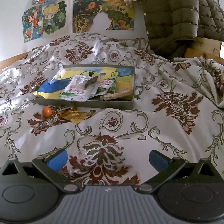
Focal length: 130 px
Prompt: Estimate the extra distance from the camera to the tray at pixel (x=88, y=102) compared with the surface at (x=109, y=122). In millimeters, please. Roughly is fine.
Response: 64 millimetres

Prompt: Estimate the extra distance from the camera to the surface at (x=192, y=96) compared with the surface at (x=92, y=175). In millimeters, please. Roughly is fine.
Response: 113 millimetres

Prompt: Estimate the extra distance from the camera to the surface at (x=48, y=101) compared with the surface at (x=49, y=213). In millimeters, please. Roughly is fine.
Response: 377 millimetres

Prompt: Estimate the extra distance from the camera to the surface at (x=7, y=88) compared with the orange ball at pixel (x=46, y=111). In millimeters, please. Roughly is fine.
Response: 88 millimetres

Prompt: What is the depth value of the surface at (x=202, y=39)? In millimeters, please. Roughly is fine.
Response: 399 millimetres

